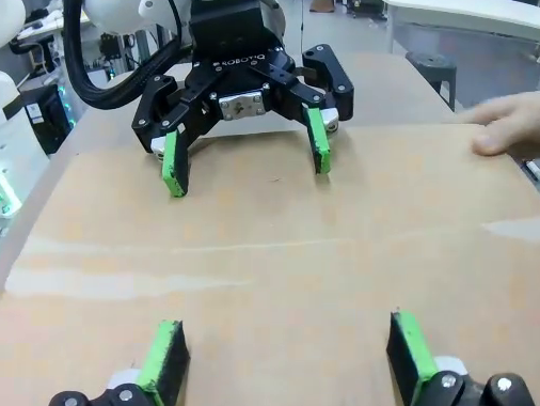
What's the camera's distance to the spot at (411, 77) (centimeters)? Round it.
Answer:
about 64 centimeters
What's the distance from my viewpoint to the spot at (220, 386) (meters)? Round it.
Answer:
about 0.13 meters
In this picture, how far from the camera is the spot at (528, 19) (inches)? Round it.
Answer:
about 48 inches
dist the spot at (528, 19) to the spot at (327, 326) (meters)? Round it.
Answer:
about 1.72 meters
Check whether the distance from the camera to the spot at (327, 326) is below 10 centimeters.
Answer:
no
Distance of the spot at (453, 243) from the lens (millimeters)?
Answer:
about 175 millimeters
